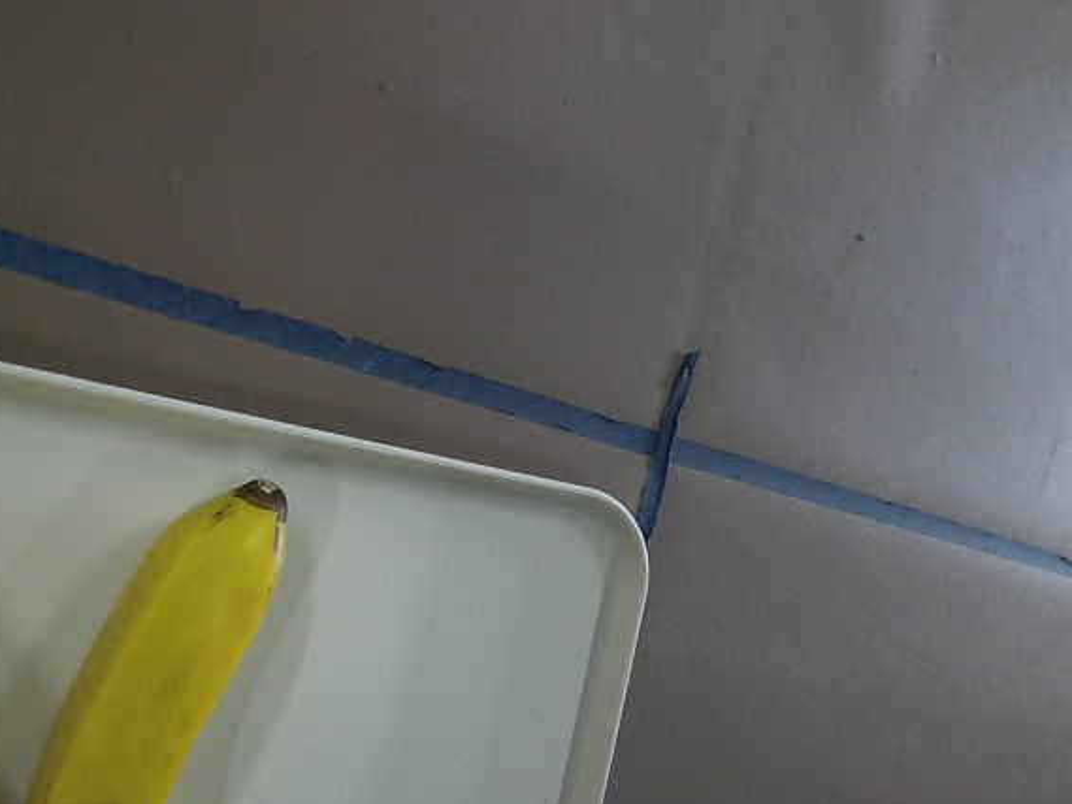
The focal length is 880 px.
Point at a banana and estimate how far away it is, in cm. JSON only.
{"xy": [164, 654], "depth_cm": 22.2}
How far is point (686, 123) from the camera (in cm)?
32.8
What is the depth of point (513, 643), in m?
0.31
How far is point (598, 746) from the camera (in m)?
0.33
